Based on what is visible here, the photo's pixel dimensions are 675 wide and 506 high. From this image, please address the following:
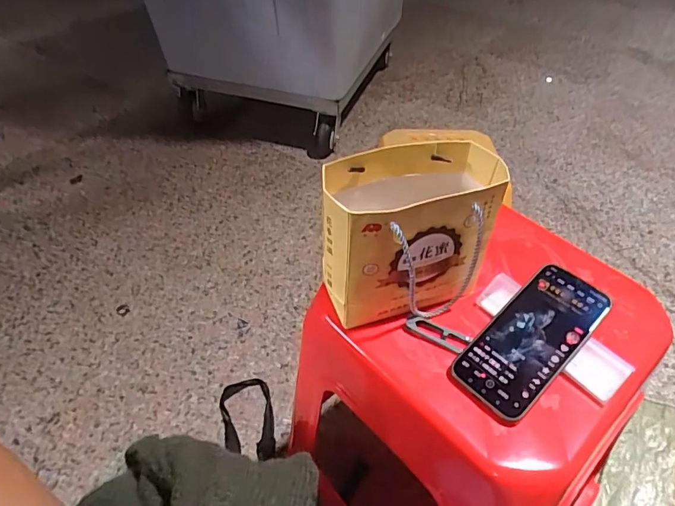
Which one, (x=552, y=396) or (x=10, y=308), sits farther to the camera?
(x=10, y=308)

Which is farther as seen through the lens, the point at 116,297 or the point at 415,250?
the point at 116,297

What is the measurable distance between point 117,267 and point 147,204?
0.221 meters

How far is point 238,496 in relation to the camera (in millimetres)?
418

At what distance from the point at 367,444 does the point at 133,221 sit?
0.817 m

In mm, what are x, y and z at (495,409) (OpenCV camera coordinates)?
(137, 135, 399)

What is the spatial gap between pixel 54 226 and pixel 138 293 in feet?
1.054

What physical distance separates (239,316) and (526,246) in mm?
696

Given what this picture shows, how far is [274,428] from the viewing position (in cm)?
89.9

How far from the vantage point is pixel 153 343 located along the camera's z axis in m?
1.019

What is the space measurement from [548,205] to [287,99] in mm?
803

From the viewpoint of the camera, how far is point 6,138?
1.446 metres

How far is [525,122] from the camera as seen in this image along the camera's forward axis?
157.7cm

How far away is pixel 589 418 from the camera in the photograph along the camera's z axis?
0.401 meters

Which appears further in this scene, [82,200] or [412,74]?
[412,74]

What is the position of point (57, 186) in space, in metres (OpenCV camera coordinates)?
(-0.735, -0.175, 1.328)

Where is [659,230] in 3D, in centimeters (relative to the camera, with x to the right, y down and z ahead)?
(88.0, -6.1, 122.5)

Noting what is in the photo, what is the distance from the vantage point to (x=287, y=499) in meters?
0.430

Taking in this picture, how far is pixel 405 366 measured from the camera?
443mm

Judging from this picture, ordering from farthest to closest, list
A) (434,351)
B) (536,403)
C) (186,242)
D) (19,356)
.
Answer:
(186,242)
(19,356)
(434,351)
(536,403)

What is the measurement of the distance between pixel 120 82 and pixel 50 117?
0.246m

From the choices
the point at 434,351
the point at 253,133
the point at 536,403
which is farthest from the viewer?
the point at 253,133

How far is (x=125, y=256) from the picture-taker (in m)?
1.183
